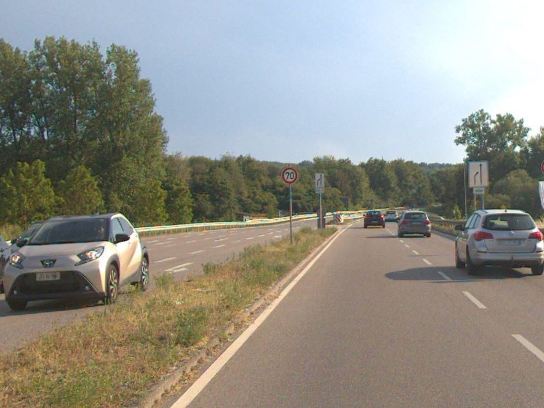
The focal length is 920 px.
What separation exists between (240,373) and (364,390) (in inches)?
57.9

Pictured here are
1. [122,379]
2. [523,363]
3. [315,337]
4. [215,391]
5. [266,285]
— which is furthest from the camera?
[266,285]

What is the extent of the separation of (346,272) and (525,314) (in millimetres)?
9587

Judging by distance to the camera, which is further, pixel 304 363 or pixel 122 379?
pixel 304 363

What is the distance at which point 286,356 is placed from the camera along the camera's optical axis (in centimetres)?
981

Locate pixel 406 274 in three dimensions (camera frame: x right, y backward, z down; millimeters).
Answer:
(3223, -21988, 1612)

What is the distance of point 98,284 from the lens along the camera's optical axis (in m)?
15.8

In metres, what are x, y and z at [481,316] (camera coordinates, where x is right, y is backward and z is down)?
(3.07, -13.33, 1.58)

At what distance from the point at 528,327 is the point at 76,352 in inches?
228

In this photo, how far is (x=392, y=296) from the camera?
16.6m

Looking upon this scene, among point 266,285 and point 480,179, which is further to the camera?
point 480,179

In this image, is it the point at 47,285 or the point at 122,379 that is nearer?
the point at 122,379

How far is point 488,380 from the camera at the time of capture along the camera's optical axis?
823 cm

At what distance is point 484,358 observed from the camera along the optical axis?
935 centimetres

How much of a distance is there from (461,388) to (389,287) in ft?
33.9

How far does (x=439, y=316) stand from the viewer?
13.3 m

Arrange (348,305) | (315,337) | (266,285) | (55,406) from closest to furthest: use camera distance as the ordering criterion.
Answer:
1. (55,406)
2. (315,337)
3. (348,305)
4. (266,285)

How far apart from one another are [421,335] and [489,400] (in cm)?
391

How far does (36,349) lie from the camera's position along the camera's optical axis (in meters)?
9.97

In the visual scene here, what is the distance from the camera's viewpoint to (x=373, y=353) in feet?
33.0

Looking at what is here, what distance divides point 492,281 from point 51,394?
14.2 metres

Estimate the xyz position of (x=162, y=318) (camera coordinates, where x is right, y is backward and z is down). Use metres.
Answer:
(-1.34, -11.61, 1.34)

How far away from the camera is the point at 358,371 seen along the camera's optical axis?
8.80 meters
